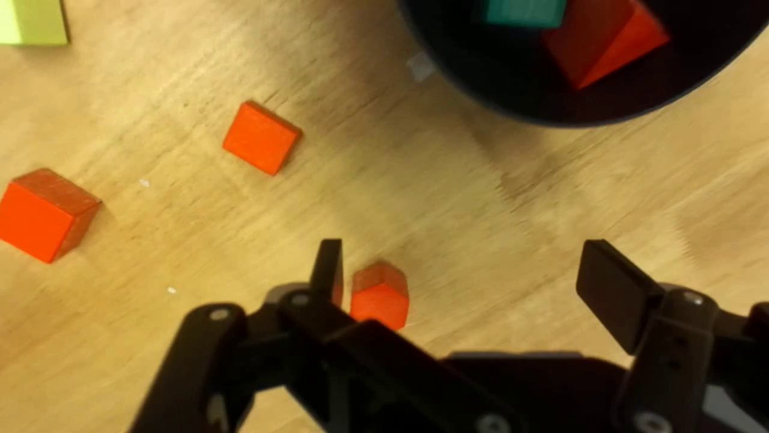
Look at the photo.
Pushing the small red cube at [261, 138] away from the many-sided red block at [379, 307]: right or left, camera view?
A) right
B) left
B
Sorting by position in the frame with the lowest in the image listed first, which of the larger red cube at [39, 217] or the tilted red block at [598, 44] comes first?
A) the larger red cube
B) the tilted red block
A
If the camera were centred on the small red cube at [261, 138] and should pan to centre the many-sided red block at [379, 307], which pan direction would be an error, left or right?
A) left
B) right
A
If the tilted red block at [598, 44]'s image x-coordinate (increasing rightward) were mistakenly reported using the larger red cube at [39, 217]'s, would the value be too large or too small?
A) too large
B) too small
B
